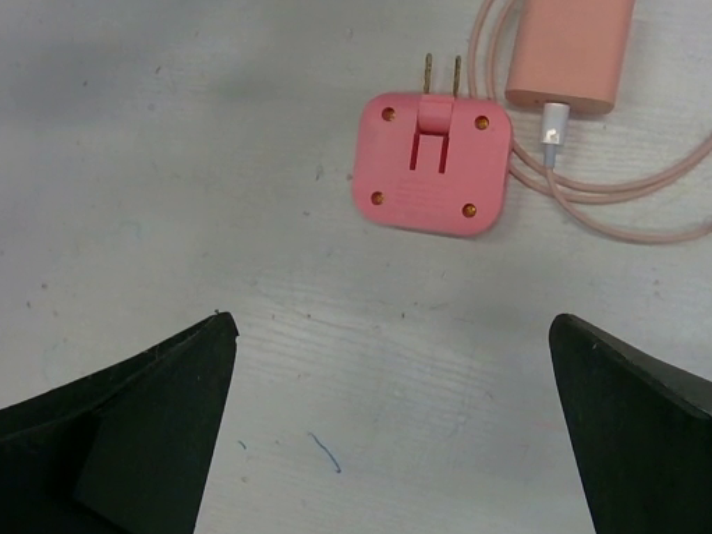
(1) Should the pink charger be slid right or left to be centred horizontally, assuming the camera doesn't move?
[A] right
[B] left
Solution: [B]
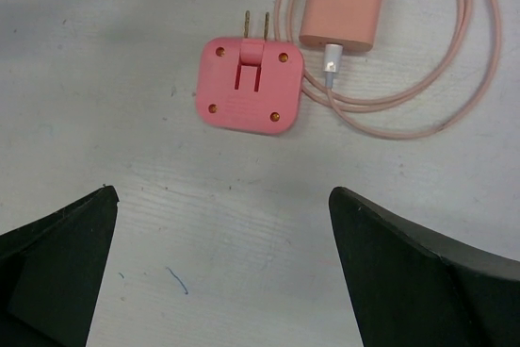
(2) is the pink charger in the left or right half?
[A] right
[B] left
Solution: [A]
